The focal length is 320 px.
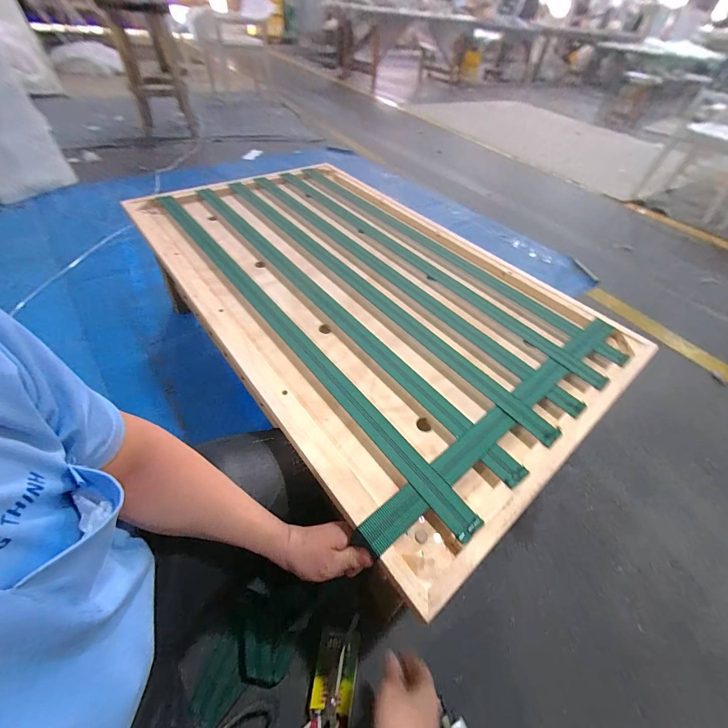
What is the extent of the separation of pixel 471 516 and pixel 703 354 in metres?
1.501

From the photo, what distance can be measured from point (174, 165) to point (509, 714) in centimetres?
294.2

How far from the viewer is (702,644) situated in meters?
0.660

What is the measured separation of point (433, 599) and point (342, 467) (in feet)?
0.629

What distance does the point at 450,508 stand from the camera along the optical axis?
0.439 metres

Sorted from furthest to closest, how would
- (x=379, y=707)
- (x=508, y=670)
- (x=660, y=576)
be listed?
(x=660, y=576)
(x=508, y=670)
(x=379, y=707)

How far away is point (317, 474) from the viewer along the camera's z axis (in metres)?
0.457

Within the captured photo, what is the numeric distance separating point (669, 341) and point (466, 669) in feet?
4.779

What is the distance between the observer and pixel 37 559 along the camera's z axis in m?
0.198

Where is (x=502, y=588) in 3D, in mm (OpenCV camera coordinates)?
(310, 503, 714)

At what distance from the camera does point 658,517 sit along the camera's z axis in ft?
2.606

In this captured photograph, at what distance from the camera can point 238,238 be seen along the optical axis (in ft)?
2.992

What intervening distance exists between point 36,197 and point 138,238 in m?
0.676

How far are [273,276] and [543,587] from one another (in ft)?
3.172

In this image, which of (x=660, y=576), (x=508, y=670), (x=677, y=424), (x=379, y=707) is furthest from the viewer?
(x=677, y=424)

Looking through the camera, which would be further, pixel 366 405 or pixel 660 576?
pixel 660 576

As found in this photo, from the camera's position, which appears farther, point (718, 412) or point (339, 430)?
point (718, 412)

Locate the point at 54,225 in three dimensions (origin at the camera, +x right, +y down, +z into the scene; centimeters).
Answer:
(-148.6, -66.4, 152.9)

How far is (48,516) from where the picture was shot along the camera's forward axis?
209 mm

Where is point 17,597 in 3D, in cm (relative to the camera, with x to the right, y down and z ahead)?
(-19.8, 13.3, 18.2)

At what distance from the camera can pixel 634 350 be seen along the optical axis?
26.46 inches

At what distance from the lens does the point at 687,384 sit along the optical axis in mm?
1069

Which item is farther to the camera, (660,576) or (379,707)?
(660,576)
